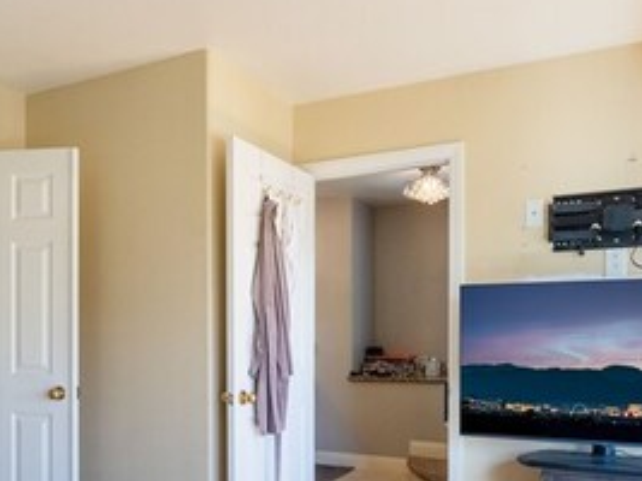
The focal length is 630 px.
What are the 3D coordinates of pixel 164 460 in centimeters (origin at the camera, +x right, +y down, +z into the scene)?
(-75, 105, 284)

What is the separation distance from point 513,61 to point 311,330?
1.66 metres

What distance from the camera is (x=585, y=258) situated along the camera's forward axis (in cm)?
287

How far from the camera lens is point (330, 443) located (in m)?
5.88

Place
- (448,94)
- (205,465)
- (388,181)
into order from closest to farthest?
(205,465) → (448,94) → (388,181)

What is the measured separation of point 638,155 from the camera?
2869mm

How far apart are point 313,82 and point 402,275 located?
3.31 metres

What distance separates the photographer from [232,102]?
10.3ft

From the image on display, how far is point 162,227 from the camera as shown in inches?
119

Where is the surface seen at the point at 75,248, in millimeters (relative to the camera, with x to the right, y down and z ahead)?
(-1157, 59, 2957)

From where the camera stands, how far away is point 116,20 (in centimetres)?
272

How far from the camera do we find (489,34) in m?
2.87

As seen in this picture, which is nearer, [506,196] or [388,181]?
[506,196]

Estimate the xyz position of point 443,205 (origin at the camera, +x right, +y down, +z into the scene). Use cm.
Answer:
(114, -27, 609)

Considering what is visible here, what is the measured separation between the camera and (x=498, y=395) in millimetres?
2695

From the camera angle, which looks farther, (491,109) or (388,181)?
(388,181)

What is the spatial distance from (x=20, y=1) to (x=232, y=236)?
3.94 feet

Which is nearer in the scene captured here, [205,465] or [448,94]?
[205,465]

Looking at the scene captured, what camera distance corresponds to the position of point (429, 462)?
186 inches

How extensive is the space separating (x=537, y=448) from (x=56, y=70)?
2944 millimetres

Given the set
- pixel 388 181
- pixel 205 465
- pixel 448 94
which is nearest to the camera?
pixel 205 465

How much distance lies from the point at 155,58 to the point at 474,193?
5.37 feet

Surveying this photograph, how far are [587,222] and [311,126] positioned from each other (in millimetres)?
1539
